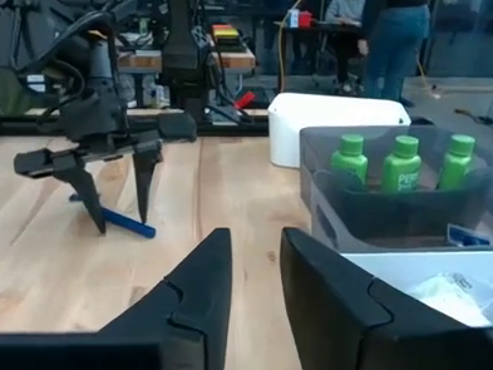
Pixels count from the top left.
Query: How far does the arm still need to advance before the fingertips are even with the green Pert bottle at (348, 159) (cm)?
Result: Approx. 30.1cm.
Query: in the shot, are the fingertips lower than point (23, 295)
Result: No.
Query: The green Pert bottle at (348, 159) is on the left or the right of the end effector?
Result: That's right.
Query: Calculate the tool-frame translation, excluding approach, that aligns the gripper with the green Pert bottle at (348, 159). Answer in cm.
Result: You'd move 11.3cm to the right and 7.0cm down.
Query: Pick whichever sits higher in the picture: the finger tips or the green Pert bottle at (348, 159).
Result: The green Pert bottle at (348, 159) is higher in the picture.
